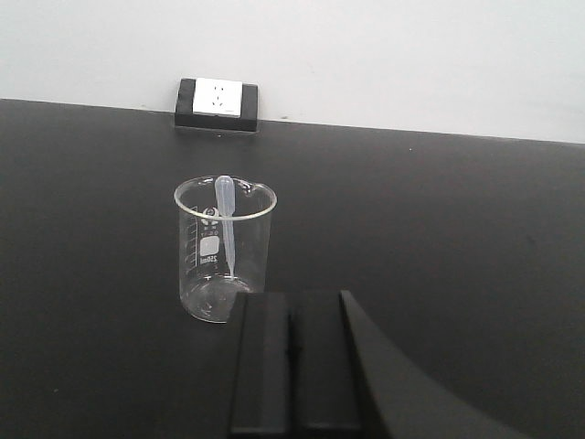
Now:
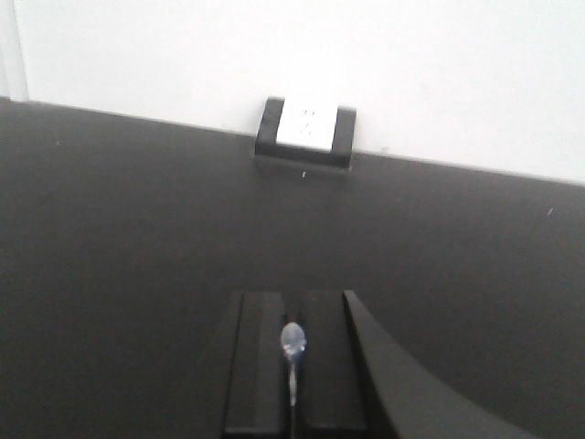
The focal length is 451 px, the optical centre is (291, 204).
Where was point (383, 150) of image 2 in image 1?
[283, 119]
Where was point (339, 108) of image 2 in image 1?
[243, 84]
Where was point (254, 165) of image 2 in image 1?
[176, 132]
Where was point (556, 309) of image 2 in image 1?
[408, 201]
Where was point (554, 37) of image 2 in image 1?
[401, 18]
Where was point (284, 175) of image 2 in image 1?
[203, 137]
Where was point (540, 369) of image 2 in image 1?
[395, 229]
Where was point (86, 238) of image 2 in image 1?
[41, 182]
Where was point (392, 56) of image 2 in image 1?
[282, 37]
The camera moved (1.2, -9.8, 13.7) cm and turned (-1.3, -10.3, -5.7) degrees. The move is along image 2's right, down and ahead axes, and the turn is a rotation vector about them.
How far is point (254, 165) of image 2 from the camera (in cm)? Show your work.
In image 1: (176, 132)
Lens distortion: small
With the camera's turn undone = (176, 132) rotated by (1.3, 10.3, 5.7) degrees = (267, 117)
Parallax in y = 117 - 165 = -48 px
Pixels from centre = 117 - 204 = -87 px
Depth = (focal length * move down - pixels from centre * move ahead) / parallax = (451 * (-9.8) - (-87) * 13.7) / (-48) = (-4419.8 - (-1191.9)) / (-48) = -3227.9 / (-48) = 67.2 cm
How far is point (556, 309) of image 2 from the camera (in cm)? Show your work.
In image 1: (408, 201)
Lens distortion: small
With the camera's turn undone = (408, 201) rotated by (1.3, 10.3, 5.7) degrees = (500, 207)
Parallax in y = 207 - 309 = -102 px
Pixels from centre = 207 - 204 = 3 px
Depth = (focal length * move down - pixels from centre * move ahead) / parallax = (451 * (-9.8) - 3 * 13.7) / (-102) = (-4419.8 - 41.1) / (-102) = -4460.9 / (-102) = 43.7 cm
